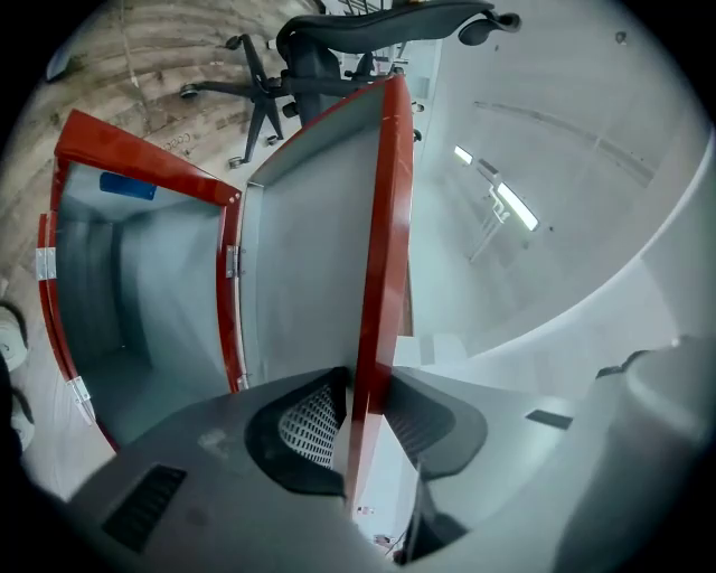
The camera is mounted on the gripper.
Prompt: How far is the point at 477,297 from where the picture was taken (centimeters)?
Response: Depth: 278.1 centimeters.

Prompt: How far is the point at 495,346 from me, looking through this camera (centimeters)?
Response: Maybe 154.1 centimeters.

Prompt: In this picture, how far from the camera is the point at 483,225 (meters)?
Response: 2.766 meters from the camera.

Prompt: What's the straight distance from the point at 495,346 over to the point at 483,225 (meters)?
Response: The distance is about 2.383 meters.

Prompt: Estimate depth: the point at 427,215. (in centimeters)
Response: Somewhere near 413.8 centimeters.

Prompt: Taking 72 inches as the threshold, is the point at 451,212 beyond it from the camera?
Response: yes

